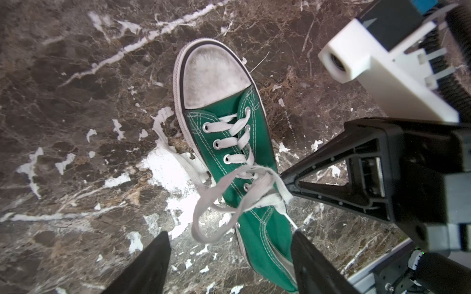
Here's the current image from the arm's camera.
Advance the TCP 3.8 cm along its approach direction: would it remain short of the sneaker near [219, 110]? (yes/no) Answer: Yes
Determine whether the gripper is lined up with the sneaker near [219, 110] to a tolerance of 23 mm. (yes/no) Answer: No
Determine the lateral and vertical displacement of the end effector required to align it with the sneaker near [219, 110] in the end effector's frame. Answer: Left 0.7 cm, then up 4.6 cm
